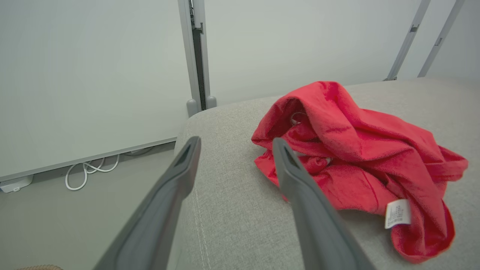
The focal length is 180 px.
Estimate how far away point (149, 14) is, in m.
0.517
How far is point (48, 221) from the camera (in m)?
0.560
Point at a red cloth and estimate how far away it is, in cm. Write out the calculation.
Location: (390, 165)
Endpoints: (340, 209), (393, 116)
Apparent size = √((393 - 340)² + (209 - 116)²) = 107 px
Physical size ≈ 10.5 cm
Distance from the camera = focal length · physical size / apparent size = 180 · 10.5 / 107 = 17.7 cm
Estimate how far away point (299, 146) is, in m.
0.210
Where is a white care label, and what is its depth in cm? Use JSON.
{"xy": [395, 216], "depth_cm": 16.3}
